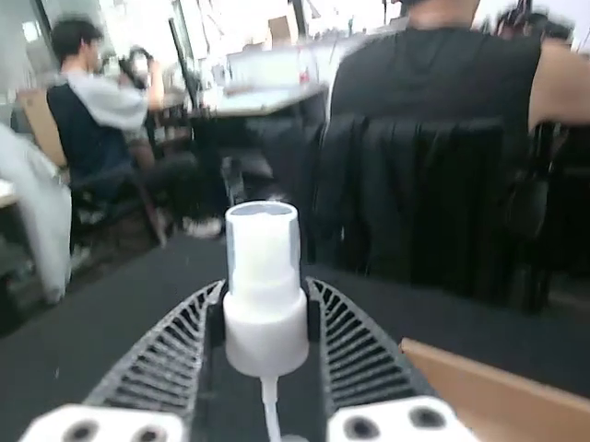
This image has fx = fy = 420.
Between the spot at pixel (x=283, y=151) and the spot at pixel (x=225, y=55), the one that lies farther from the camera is the spot at pixel (x=225, y=55).
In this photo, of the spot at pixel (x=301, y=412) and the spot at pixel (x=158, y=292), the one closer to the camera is the spot at pixel (x=301, y=412).
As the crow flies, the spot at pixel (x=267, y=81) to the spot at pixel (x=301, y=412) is 2.23 meters.
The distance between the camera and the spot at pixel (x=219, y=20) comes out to 2.56 meters.
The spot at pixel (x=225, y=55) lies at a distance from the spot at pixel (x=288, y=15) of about 0.45 meters.
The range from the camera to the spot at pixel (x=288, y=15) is 2.28 meters.
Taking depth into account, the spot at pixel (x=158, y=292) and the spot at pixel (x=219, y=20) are 2.36 meters apart.
